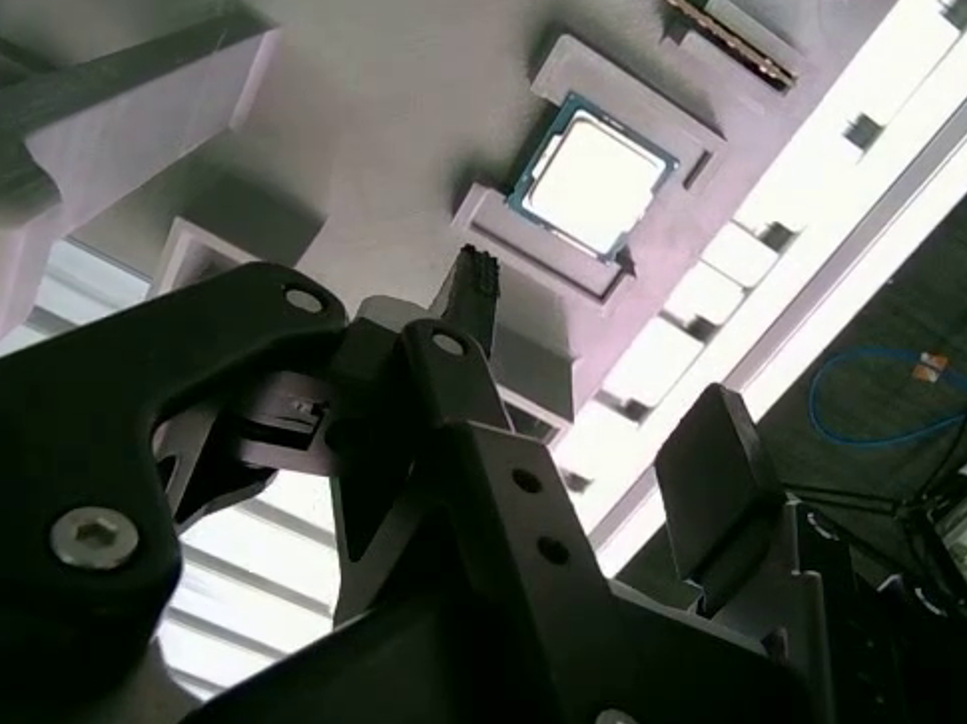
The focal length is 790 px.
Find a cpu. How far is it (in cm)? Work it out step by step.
Position in the image: (591, 178)
Opposite edges: (557, 232), (623, 127)
Size in pixels = sqrt((623 - 557)**2 + (232 - 127)**2) = 124 px
Physical size ~ 3.5 cm
Depth = focal length * physical size / size in pixels = 790 * 3.5 / 124 = 22.3 cm
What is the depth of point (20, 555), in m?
0.06
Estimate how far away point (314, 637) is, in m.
0.37
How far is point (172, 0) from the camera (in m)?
0.22
